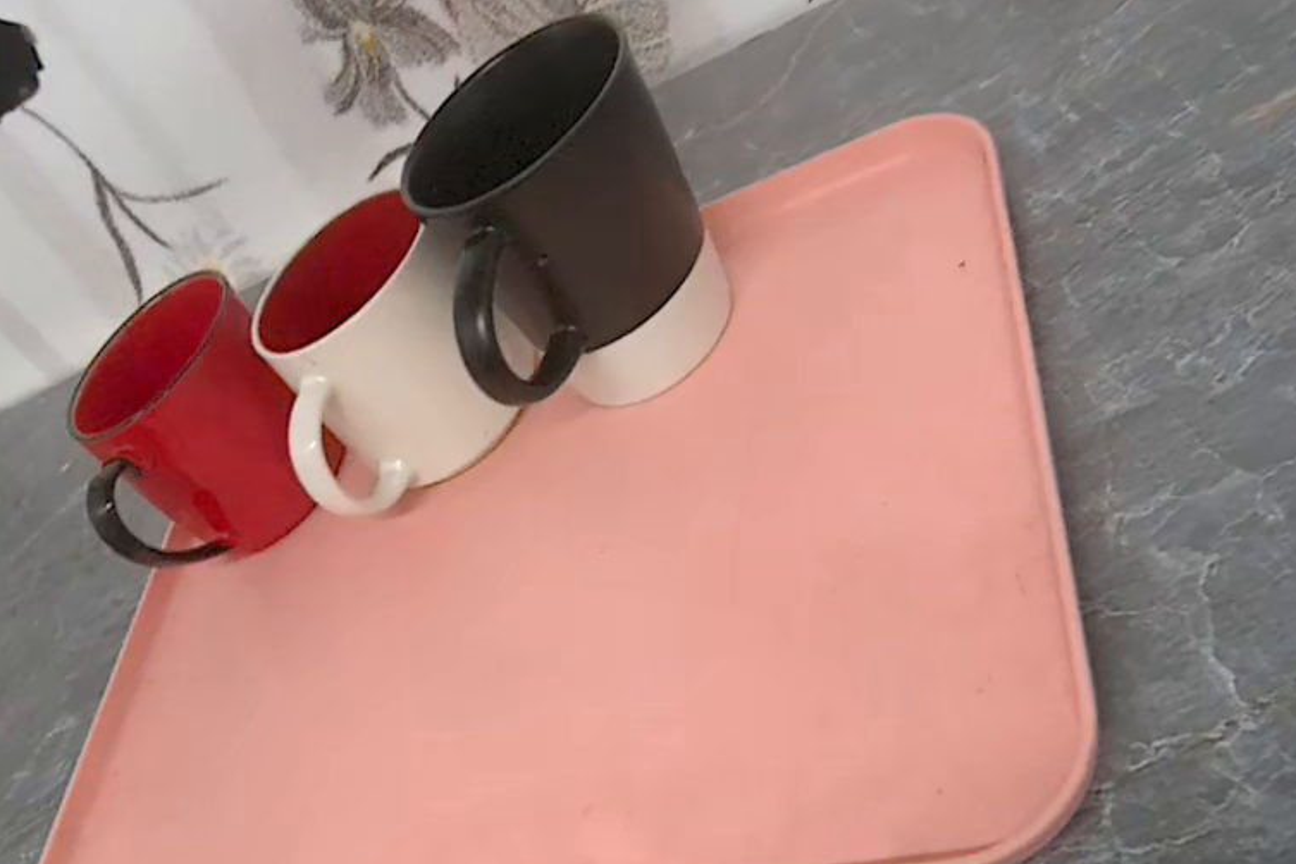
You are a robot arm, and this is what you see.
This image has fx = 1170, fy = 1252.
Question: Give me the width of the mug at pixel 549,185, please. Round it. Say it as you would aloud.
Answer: Three inches.

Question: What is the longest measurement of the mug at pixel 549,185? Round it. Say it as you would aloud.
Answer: Five inches.

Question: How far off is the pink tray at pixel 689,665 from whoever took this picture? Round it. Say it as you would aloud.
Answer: Fourteen inches.

